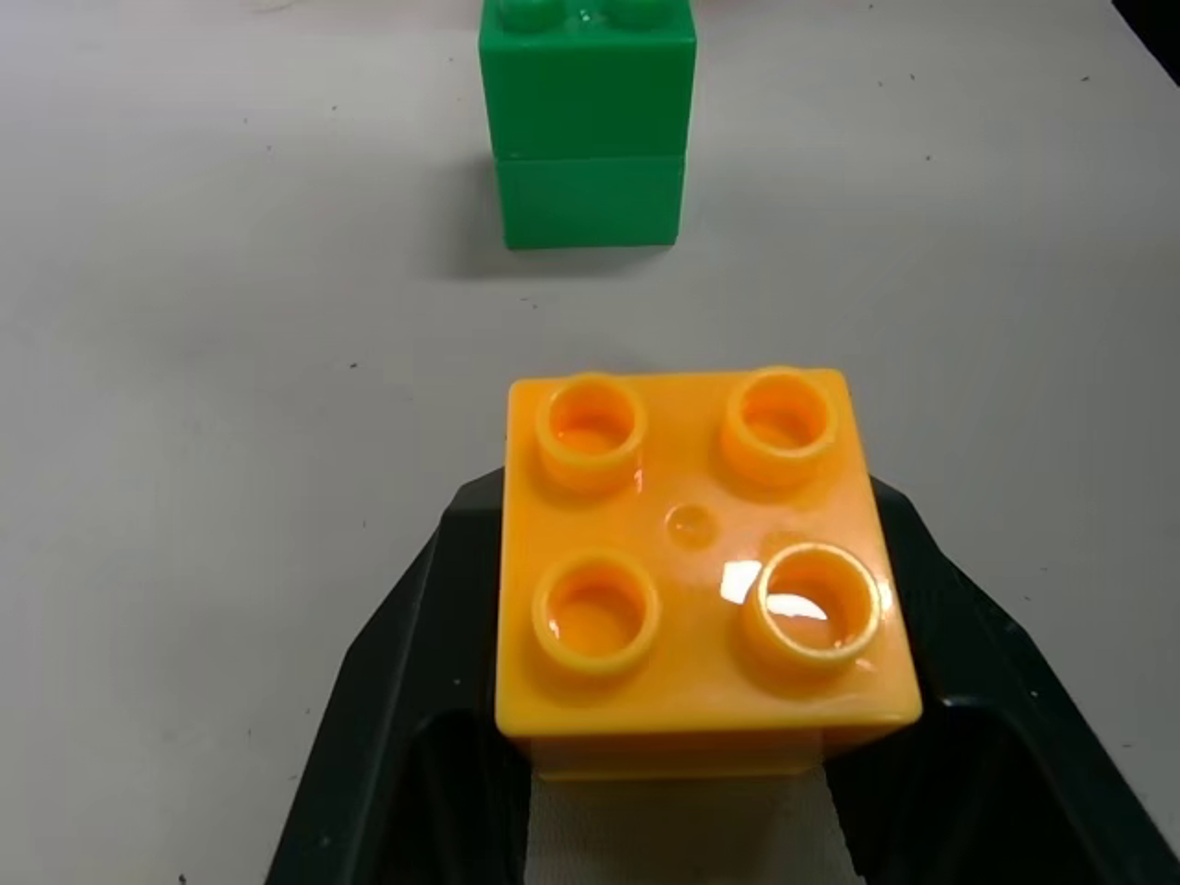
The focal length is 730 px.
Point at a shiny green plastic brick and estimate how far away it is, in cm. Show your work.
Location: (587, 126)
Edges: (483, 80), (692, 80)
Apparent span = 692 - 483 = 209 px
Real span ~ 3.2 cm
Distance = focal length * real span / apparent span = 730 * 3.2 / 209 = 11.2 cm
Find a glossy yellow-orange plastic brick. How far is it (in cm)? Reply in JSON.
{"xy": [705, 554], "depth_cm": 6.4}
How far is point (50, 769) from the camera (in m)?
0.09
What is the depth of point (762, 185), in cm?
15.1
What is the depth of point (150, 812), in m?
0.09
